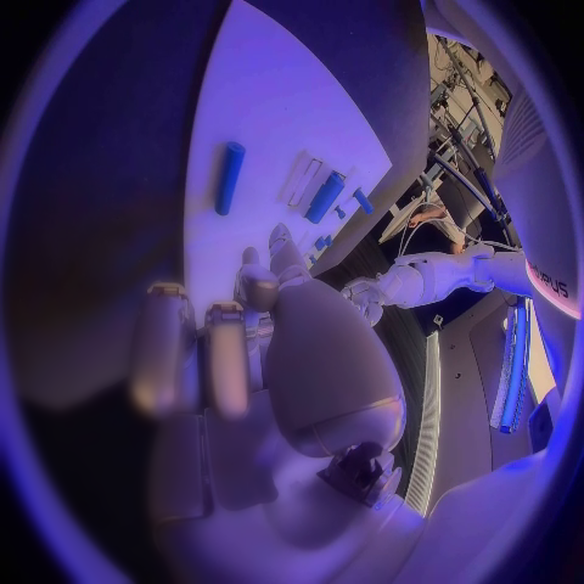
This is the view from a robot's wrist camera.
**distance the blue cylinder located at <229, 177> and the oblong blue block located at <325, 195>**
12.1 centimeters

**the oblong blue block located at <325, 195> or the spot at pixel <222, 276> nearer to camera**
The oblong blue block located at <325, 195>

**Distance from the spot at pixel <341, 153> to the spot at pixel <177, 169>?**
18.5 centimeters

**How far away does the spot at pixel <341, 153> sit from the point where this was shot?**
17.5 centimeters

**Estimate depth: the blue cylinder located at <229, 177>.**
10.4 centimeters

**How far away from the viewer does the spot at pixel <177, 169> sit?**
8.9 centimeters

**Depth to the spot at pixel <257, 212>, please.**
17.8 centimeters

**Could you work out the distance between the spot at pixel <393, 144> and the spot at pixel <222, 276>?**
35.8 centimeters

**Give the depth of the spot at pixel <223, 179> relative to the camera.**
10.6 centimeters

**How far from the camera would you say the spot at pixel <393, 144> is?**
21.9 centimeters

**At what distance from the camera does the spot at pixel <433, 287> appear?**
31.4 centimeters

